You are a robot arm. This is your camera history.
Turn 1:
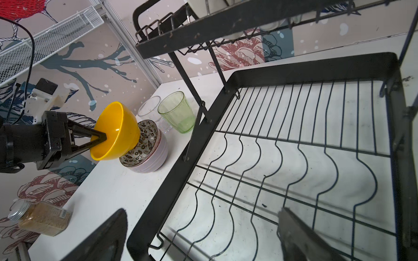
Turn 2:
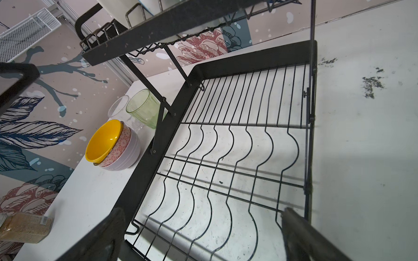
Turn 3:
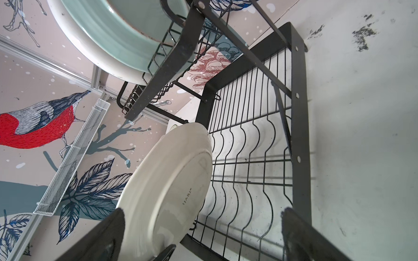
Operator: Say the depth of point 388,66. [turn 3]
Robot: 216 millimeters
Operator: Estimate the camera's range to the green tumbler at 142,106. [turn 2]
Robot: 403 millimeters
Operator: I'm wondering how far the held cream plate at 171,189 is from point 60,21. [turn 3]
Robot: 215 millimeters
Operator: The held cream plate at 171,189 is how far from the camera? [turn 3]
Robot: 172 millimeters
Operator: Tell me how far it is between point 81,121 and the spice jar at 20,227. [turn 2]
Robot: 374 millimeters
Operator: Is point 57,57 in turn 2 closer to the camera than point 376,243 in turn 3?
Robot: no
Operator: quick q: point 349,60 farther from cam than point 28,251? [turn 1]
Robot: no
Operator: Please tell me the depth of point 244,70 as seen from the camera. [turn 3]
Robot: 427 millimeters
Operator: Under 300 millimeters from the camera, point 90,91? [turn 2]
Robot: no
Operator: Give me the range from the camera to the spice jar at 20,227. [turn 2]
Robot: 390 millimeters
